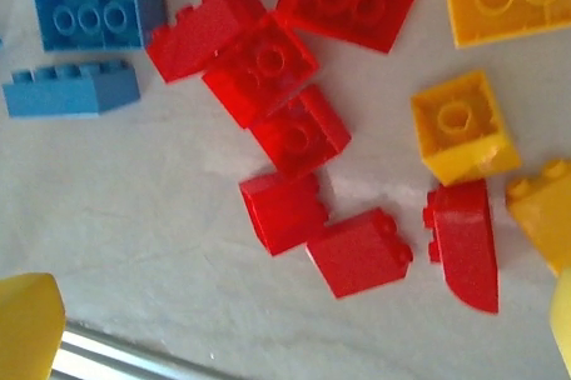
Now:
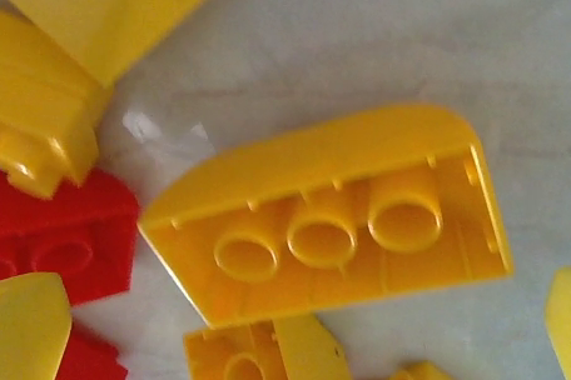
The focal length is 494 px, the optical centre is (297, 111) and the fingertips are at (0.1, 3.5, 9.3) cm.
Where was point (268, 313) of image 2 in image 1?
[496, 37]
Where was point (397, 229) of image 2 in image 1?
out of view
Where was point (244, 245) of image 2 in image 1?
out of view
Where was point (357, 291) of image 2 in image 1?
[556, 23]
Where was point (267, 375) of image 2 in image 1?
[473, 108]
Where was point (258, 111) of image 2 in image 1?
out of view
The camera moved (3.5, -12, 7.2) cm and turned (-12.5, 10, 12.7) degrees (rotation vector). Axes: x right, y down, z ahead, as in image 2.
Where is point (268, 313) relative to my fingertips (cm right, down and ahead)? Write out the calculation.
Match in image 1: (496, 37)
Lens distortion: small
Corrected for the turn = (496, 37) rotated by (12.5, -10, -12.7) degrees = (378, -106)
Shift in y = -106 − 313 = -419 px
Pixels from centre = -106 − 111 = -217 px
Depth = (focal length × move down − pixels from centre × move ahead) ÷ shift = (494 × (-12) − (-217) × 7.2) ÷ (-419) = (-5928 − (-1562.4)) ÷ (-419) = -4365.6 ÷ (-419) = 10.4 cm
Right of the camera = (x − centre x) × depth ÷ focal length = (268 − 297) × 10.4 ÷ 494 = -0.6 cm
Down from the camera = (y − centre y) × depth ÷ focal length = (313 − 111) × 10.4 ÷ 494 = 4.3 cm
From the fingertips = (right, down, depth) − fingertips = (-0.6, 4.3, 10.4) − (0.1, 3.5, 9.3) = (-0.7, 0.8, 1.1) cm
Would the fingertips close on that exact spot? maybe
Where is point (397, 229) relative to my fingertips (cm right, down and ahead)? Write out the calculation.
Match in image 1: out of view, so can't triangulate
Estimated depth ≈ 9.1 cm
Right of the camera = (x − centre x) × depth ÷ focal length = (397 − 297) × 9.1 ÷ 494 = 1.8 cm
Down from the camera = (y − centre y) × depth ÷ focal length = (229 − 111) × 9.1 ÷ 494 = 2.2 cm
From the fingertips = (right, down, depth) − fingertips = (1.8, 2.2, 9.1) − (0.1, 3.5, 9.3) = (1.7, -1.3, -0.2) cm
Would the fingertips close on that exact spot? maybe
